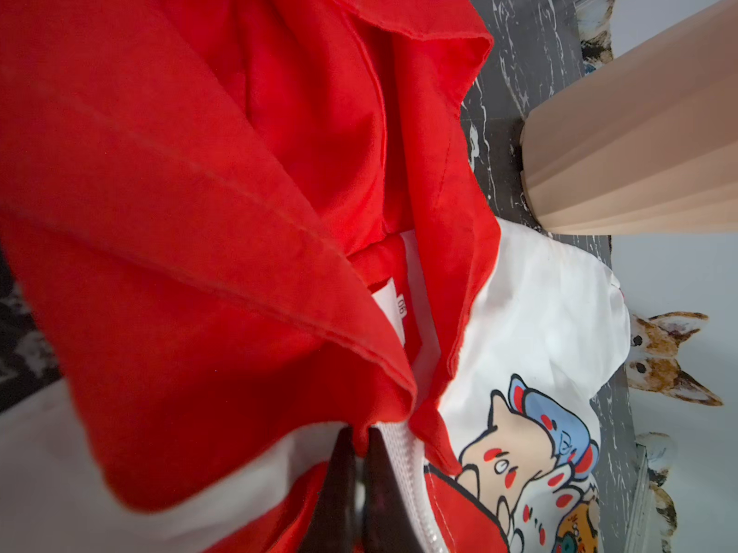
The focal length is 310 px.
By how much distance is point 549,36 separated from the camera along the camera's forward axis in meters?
0.325

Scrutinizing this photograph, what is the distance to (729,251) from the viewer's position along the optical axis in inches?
17.34

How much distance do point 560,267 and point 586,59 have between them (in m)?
0.379

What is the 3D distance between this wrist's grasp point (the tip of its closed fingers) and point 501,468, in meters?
0.124

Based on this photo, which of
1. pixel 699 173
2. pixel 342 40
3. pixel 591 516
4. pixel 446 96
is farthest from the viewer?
pixel 591 516

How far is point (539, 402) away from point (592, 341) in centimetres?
14.1

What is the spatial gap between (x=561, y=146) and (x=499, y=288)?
0.112 meters

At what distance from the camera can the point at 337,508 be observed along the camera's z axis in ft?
0.203

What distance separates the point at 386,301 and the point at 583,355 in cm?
26.0

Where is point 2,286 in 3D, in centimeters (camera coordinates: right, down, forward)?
(-8.0, 0.2, 6.5)

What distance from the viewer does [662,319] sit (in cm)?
51.3

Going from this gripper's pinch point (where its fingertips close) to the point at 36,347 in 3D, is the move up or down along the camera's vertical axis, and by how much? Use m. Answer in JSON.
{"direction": "up", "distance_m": 0.033}

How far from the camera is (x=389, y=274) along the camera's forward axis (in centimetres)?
12.9

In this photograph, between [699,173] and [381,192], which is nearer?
[381,192]

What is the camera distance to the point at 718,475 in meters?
0.529

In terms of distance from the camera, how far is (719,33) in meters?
0.163

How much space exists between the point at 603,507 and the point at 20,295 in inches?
20.47

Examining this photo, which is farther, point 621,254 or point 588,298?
point 621,254

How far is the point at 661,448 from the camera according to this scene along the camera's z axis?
0.568 metres

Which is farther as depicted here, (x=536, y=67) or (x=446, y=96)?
(x=536, y=67)

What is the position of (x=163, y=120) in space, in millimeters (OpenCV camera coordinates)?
(-44, -32, 65)

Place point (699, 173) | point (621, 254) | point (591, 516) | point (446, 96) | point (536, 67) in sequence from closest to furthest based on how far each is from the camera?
point (446, 96), point (699, 173), point (591, 516), point (536, 67), point (621, 254)

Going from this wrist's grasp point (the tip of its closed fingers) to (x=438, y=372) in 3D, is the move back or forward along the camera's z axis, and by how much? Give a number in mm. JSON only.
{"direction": "forward", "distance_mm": 35}

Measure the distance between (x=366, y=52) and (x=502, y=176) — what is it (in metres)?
0.166

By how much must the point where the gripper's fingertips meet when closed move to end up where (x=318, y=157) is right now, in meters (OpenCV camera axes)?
(-0.014, -0.085, 0.004)

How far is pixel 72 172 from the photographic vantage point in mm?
59

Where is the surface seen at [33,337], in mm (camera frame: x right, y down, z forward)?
(-77, 13, 69)
